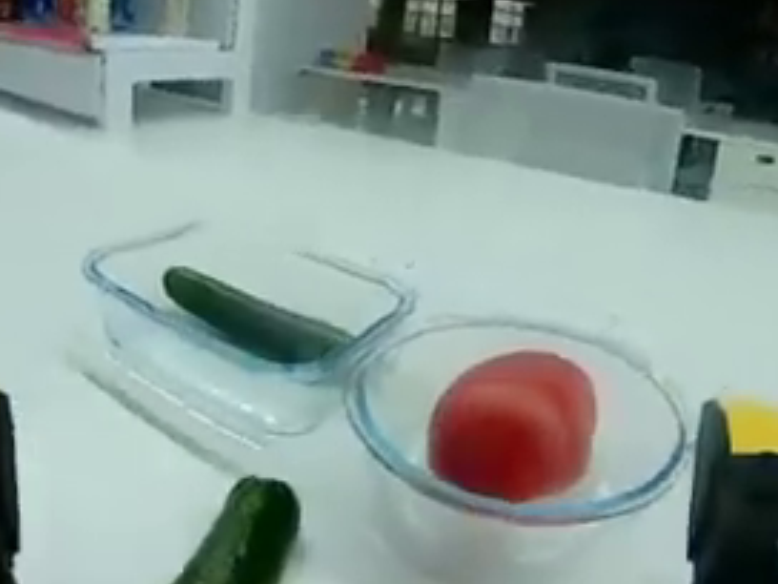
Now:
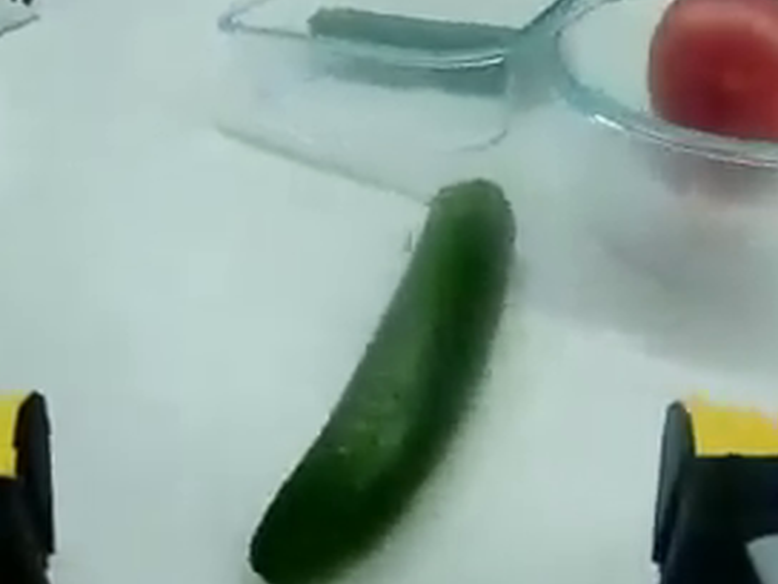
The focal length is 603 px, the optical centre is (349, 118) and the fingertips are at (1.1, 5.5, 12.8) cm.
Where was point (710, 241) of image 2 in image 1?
[472, 553]
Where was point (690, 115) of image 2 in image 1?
[459, 475]
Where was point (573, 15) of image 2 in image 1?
[390, 344]
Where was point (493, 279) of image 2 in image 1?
[275, 562]
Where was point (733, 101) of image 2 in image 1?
[495, 468]
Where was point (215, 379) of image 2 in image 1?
[44, 583]
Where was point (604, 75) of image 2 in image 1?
[394, 427]
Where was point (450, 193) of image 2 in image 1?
[248, 486]
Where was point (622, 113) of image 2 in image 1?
[402, 462]
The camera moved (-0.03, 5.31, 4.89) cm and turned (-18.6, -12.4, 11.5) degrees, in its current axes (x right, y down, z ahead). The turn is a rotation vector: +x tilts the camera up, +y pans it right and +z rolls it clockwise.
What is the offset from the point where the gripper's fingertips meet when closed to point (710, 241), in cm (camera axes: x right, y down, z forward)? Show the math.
Match in image 1: (472, 553)
Lens distortion: too large to triangulate
Estimated depth ≈ 20.7 cm
Right of the camera ≈ 14.5 cm
Down from the camera ≈ 5.0 cm
From the fingertips = (right, down, depth) − fingertips = (14.5, 5.0, 20.7) − (1.1, 5.5, 12.8) = (13.4, -0.5, 7.9) cm
Between the fingers? no
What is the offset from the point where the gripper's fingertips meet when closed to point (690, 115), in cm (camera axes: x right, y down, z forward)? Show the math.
Match in image 1: (459, 475)
Lens distortion: too large to triangulate
Estimated depth ≈ 17.3 cm
Right of the camera ≈ 11.1 cm
Down from the camera ≈ -0.1 cm
From the fingertips = (right, down, depth) − fingertips = (11.1, -0.1, 17.3) − (1.1, 5.5, 12.8) = (10.0, -5.6, 4.5) cm
Between the fingers? no
